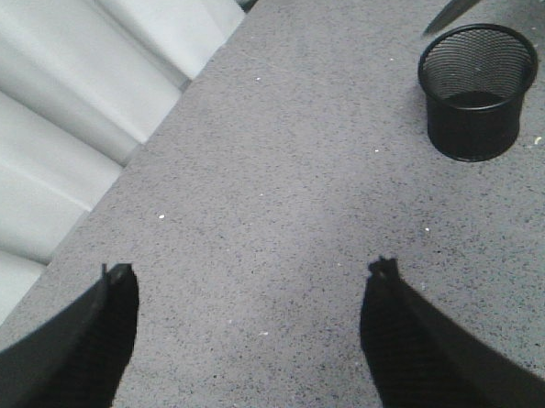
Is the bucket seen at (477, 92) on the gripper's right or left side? right
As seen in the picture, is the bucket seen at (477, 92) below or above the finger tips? above
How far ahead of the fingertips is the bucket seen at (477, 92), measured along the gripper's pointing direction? 35.6 centimeters
